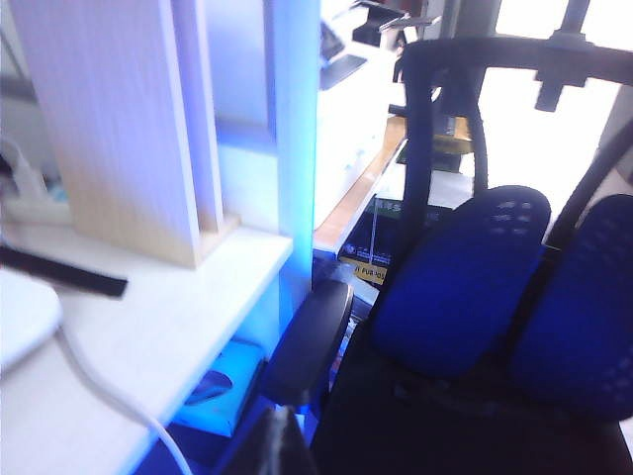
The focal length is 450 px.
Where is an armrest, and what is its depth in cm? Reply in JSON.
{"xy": [304, 353], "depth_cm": 61.0}
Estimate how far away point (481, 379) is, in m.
0.815
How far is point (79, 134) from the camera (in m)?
0.537
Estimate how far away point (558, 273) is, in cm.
68.9
